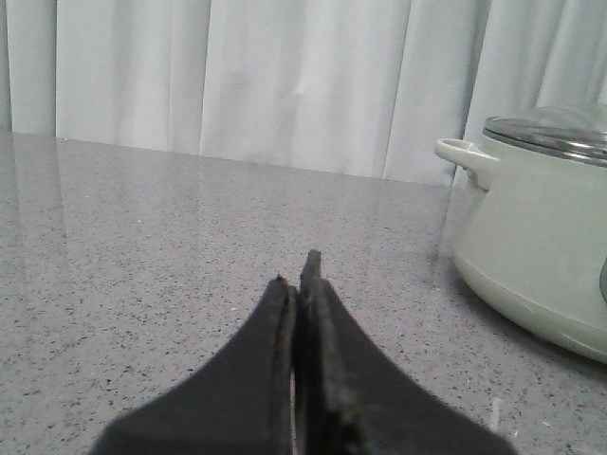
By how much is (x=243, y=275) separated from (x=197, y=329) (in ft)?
0.283

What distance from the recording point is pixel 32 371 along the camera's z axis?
24.8 centimetres

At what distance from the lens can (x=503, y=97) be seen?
72.5 centimetres

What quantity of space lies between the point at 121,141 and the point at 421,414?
0.821 m

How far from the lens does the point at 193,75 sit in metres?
0.752

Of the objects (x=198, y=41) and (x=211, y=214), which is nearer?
(x=211, y=214)

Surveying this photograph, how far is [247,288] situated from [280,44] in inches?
19.29

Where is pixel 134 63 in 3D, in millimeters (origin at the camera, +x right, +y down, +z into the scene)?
(-273, -230, 752)

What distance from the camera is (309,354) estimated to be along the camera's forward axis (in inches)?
4.05

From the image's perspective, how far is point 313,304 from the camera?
0.107 m

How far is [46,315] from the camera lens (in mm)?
298

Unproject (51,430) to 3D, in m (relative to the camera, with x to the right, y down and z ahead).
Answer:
(-0.114, 0.101, 0.211)

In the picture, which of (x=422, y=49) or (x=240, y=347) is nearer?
(x=240, y=347)

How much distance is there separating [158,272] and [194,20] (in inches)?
19.47

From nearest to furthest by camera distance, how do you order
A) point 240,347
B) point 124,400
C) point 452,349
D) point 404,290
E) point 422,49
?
point 240,347 → point 124,400 → point 452,349 → point 404,290 → point 422,49

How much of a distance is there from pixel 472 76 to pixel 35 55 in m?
0.699

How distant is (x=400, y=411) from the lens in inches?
2.49

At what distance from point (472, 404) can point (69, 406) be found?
0.685 feet

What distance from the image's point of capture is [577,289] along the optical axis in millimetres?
285

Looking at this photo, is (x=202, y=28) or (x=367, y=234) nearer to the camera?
(x=367, y=234)

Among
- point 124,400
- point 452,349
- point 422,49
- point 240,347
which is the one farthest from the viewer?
point 422,49

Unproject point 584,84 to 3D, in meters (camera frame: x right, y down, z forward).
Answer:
(0.433, -0.188, 0.724)

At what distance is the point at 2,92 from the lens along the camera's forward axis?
2.577 feet
